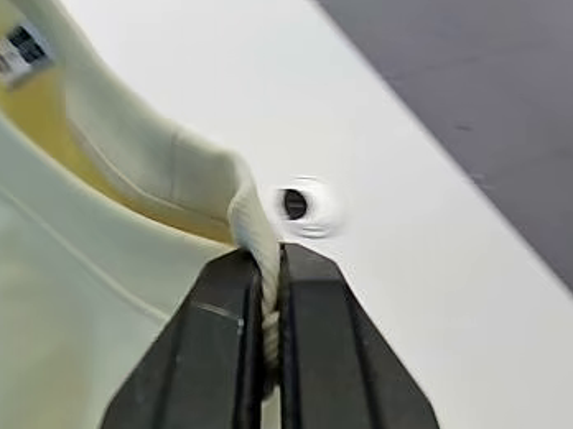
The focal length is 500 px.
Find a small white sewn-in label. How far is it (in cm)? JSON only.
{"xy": [22, 56], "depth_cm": 11.8}
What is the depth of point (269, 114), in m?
0.420
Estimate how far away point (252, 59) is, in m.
0.460
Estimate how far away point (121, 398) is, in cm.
6.3
